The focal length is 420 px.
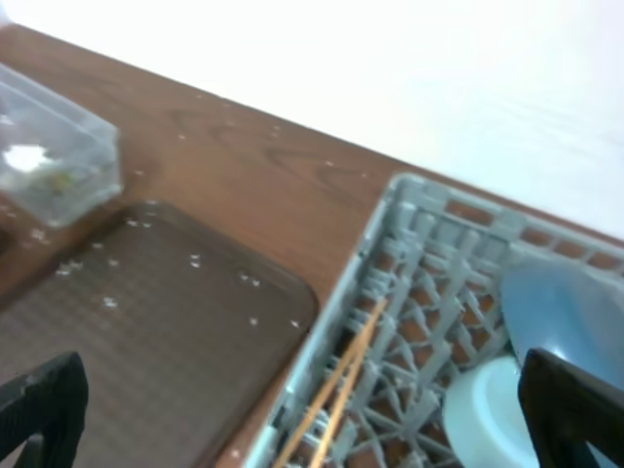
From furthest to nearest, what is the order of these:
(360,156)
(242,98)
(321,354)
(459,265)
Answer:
(242,98) > (360,156) > (459,265) > (321,354)

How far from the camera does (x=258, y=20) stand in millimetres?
676

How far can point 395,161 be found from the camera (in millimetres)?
722

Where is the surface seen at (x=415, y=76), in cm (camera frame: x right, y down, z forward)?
(15.3, -23.4, 62.4)

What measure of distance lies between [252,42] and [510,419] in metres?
0.650

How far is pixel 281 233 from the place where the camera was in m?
0.579

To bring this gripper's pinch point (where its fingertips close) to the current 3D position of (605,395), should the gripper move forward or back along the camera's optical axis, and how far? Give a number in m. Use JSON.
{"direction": "back", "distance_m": 0.022}

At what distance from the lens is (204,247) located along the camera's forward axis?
0.541m

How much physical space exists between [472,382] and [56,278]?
1.503 ft

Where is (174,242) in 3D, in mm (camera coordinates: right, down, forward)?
(-177, 11, 541)

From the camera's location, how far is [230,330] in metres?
0.464

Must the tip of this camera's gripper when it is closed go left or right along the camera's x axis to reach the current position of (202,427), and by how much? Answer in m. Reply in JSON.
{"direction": "left", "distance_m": 0.101}

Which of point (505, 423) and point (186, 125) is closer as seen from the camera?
point (505, 423)

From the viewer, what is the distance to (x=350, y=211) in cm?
62.5

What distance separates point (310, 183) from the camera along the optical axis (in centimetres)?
65.8

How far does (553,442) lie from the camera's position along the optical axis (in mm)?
84

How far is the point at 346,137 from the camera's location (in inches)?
29.19

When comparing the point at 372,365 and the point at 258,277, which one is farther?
the point at 258,277

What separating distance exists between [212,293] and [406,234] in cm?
26.7

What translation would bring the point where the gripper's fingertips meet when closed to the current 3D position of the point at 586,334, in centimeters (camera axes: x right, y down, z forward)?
(21.7, 4.5, 23.7)

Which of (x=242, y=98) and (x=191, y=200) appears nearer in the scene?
(x=191, y=200)

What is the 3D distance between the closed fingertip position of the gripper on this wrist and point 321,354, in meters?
0.311

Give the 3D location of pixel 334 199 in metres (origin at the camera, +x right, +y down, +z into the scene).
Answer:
(0.034, -0.052, 0.640)

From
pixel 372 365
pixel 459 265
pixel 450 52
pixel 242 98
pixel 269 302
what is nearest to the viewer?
pixel 372 365

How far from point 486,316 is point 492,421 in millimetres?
173

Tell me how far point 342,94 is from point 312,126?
0.297 feet

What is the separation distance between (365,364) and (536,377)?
0.370 m
